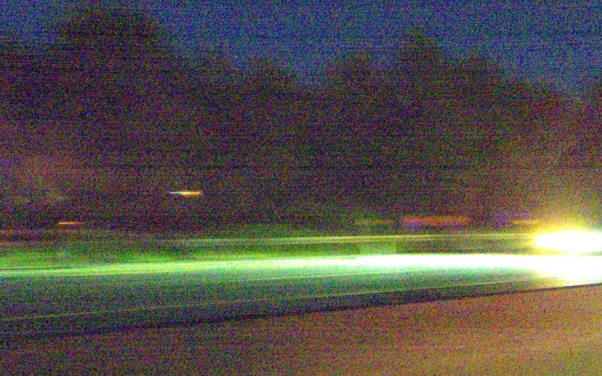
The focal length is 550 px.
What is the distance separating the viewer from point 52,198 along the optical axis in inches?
929

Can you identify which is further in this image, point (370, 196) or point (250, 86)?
point (250, 86)

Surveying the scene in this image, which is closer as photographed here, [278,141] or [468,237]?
[468,237]

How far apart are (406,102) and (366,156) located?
656 centimetres

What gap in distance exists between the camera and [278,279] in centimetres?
1257

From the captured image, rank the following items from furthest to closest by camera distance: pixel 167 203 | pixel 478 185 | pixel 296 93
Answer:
1. pixel 478 185
2. pixel 296 93
3. pixel 167 203

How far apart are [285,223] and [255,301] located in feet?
60.5

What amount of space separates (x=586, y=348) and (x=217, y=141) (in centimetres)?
2558

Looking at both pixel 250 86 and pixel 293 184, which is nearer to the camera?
pixel 293 184

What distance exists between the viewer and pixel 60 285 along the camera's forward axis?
11.8 m

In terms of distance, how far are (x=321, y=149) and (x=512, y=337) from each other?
1269 inches

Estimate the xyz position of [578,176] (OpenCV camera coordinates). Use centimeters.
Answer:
(2089, -85, 4079)

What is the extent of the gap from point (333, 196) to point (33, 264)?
1674 cm

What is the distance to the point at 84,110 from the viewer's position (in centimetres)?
2726

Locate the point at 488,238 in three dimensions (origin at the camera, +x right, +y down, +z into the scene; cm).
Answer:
(1053, 272, 3056)

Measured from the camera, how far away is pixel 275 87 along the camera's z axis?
35.2 meters

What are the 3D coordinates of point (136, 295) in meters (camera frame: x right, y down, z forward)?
(-3.00, 1.88, 10.16)

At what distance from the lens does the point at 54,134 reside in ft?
83.3

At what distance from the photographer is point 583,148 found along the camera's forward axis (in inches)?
1632

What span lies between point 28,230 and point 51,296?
11.2m

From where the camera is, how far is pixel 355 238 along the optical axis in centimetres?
2632

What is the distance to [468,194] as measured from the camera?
113ft

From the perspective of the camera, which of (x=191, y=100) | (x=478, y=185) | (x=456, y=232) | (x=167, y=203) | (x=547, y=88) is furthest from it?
(x=547, y=88)
